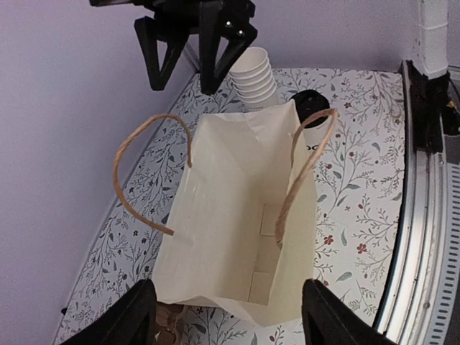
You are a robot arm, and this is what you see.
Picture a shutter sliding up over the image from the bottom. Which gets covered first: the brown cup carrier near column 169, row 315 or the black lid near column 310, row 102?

the brown cup carrier

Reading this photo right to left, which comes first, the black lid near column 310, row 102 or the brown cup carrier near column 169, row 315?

the black lid

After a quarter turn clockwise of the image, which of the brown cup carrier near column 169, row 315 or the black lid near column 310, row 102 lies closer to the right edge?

the black lid

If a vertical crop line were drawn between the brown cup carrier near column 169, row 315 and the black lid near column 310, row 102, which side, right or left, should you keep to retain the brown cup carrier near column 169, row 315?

left

